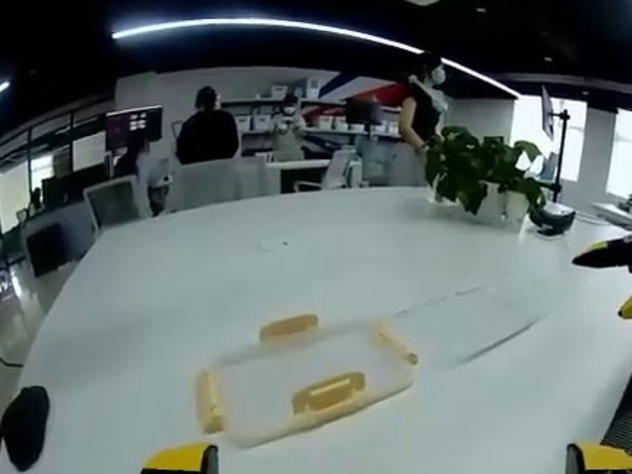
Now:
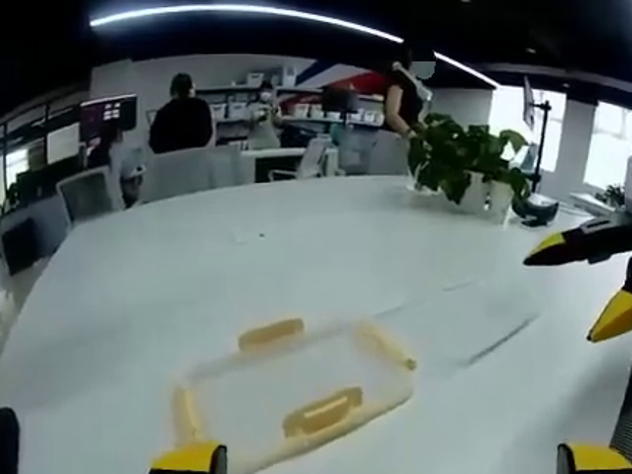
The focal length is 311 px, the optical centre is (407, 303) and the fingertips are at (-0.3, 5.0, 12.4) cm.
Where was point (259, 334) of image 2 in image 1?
[278, 326]
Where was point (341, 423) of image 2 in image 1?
[345, 403]
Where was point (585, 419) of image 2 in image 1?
[584, 414]
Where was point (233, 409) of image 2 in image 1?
[251, 390]
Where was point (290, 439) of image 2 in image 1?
[298, 416]
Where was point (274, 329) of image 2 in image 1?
[291, 323]
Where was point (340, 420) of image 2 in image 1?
[344, 400]
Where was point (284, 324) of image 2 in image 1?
[300, 318]
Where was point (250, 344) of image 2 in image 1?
[270, 336]
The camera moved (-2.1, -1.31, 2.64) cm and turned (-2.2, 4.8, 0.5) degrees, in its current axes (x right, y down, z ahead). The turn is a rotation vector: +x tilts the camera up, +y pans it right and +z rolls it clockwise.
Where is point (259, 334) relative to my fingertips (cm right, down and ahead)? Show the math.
Same point in image 1: (278, 326)
Lens distortion: large, but it mostly cancels out here
Without the rotation = (278, 326) rotated by (2.2, -4.8, -0.5) degrees = (247, 316)
Disparity in y = 316 − 334 = -18 px
Pixels from centre = 316 − 303 = 13 px
Depth = (focal length × move down − pixels from centre × move ahead) ÷ disparity = (311 × (-1.31) − 13 × 2.64) ÷ (-18) = (-407.41 − 34.32) ÷ (-18) = -441.73 ÷ (-18) = 24.5 cm
Right of the camera ≈ -12.6 cm
Down from the camera ≈ 2.6 cm
From the fingertips = (right, down, depth) − fingertips = (-12.6, 2.6, 24.5) − (-0.3, 5.0, 12.4) = (-12.3, -2.4, 12.1) cm
Between the fingers? no
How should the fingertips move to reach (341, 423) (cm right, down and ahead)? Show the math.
Same point in image 1: (345, 403)
Lens distortion: too large to triangulate
Estimated depth ≈ 20.5 cm
Right of the camera ≈ -4.6 cm
Down from the camera ≈ 8.4 cm
From the fingertips = (right, down, depth) − fingertips = (-4.6, 8.4, 20.5) − (-0.3, 5.0, 12.4) = (-4.3, 3.4, 8.1) cm
Between the fingers? no
